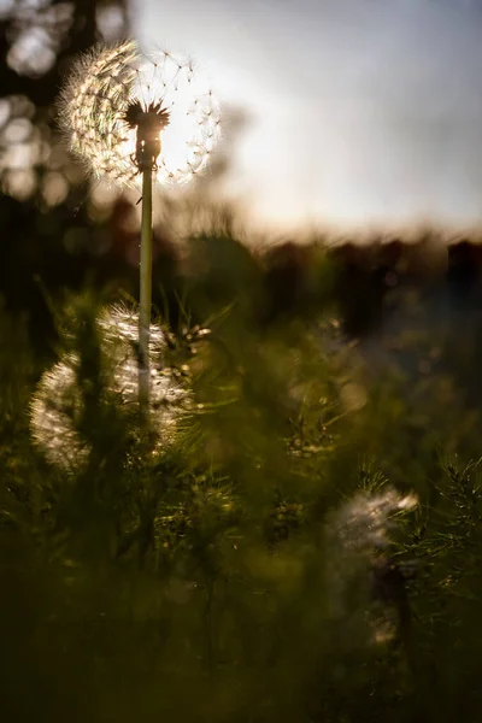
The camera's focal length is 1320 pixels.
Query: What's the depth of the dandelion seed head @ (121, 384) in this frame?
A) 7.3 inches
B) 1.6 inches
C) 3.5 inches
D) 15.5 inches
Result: D
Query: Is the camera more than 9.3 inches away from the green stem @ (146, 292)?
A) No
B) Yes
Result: B
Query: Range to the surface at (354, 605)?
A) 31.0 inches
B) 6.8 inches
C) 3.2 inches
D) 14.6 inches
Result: D
